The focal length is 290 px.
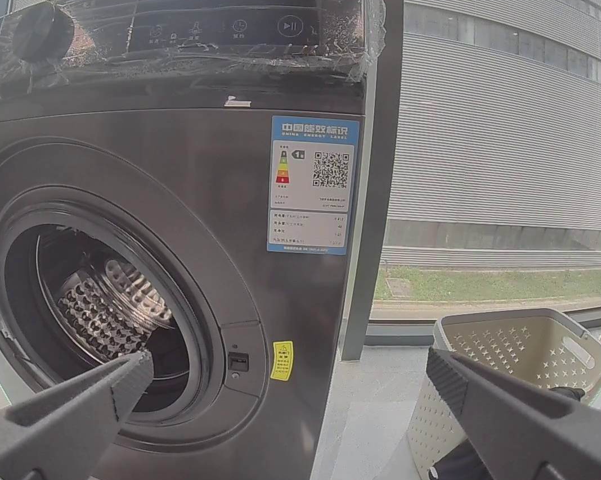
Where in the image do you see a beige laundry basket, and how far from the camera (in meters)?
(520, 340), 0.639 meters

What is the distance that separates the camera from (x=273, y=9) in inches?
6.97

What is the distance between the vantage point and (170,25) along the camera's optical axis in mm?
178

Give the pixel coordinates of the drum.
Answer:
(104, 310)

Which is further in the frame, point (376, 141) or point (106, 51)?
point (376, 141)

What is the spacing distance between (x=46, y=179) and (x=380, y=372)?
0.98m

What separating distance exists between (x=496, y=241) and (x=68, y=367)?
4.084 feet

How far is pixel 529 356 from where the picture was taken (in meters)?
0.64

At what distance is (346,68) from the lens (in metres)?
0.19

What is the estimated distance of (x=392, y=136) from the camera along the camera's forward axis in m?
0.70

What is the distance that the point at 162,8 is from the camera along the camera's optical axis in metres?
0.17

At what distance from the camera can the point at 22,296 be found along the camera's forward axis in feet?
1.06

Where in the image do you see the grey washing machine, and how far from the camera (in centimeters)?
[194, 227], 24.5 centimeters

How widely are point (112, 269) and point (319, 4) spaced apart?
64.4cm

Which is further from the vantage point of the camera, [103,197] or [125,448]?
[125,448]

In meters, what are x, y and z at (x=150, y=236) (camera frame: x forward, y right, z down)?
(0.257, -0.141, -0.001)

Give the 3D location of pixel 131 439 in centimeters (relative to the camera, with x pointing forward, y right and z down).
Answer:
(37.8, -26.2, 32.7)

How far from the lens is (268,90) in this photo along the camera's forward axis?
7.85 inches

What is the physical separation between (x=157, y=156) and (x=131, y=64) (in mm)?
79

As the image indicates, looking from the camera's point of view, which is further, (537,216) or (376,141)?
(537,216)
